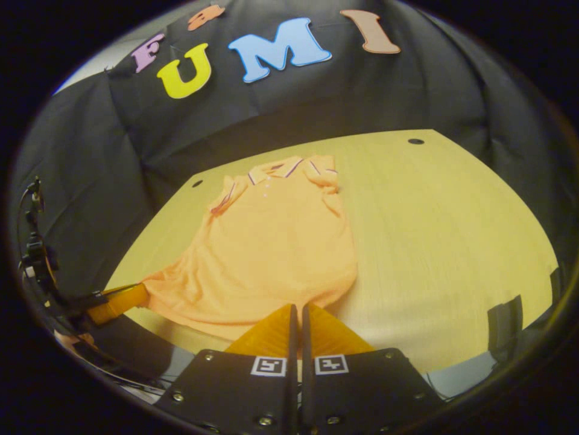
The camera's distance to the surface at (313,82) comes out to 52.1 cm.
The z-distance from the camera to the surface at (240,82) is 55.3 cm.
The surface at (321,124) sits 63.8 cm from the camera.
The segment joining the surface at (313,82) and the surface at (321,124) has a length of 19.3 cm.
